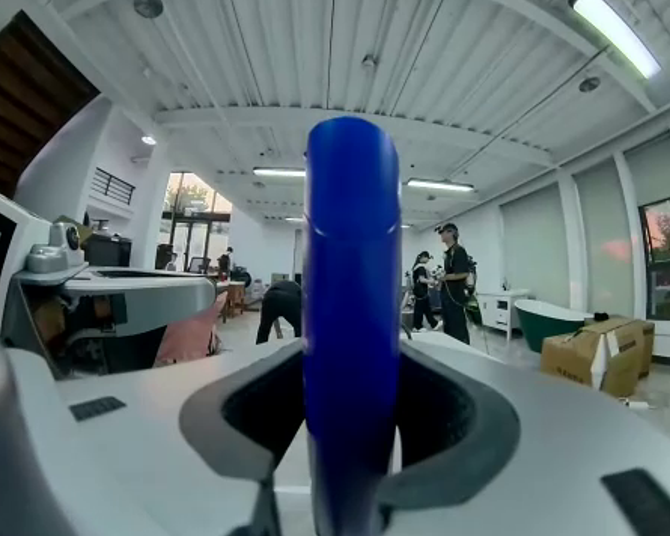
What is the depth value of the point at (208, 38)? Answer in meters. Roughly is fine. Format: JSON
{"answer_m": 1.2}
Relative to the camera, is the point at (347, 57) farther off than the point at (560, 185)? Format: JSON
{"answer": false}
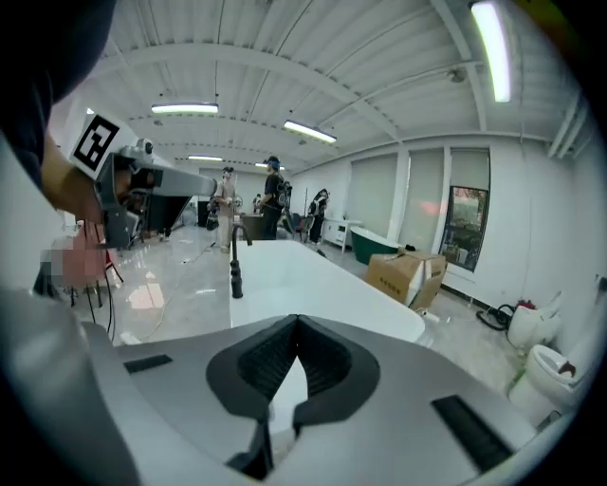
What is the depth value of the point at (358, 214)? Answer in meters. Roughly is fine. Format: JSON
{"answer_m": 3.8}
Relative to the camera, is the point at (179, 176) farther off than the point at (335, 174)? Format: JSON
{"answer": false}
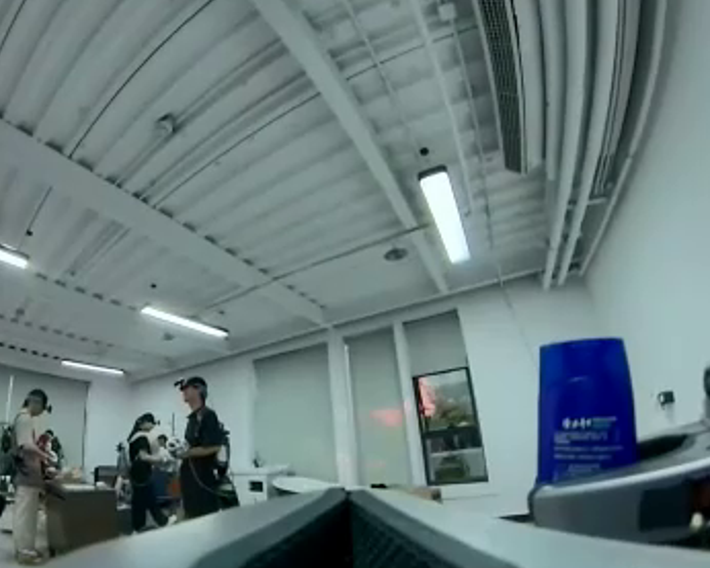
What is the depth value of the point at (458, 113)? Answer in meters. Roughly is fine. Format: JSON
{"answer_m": 1.9}
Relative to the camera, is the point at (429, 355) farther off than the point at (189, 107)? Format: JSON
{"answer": true}
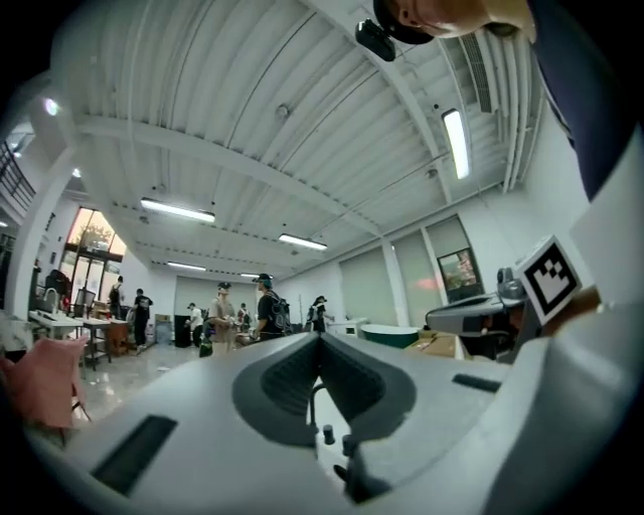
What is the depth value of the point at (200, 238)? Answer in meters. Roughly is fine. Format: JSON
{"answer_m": 3.1}
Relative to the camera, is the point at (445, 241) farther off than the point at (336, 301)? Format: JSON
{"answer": false}
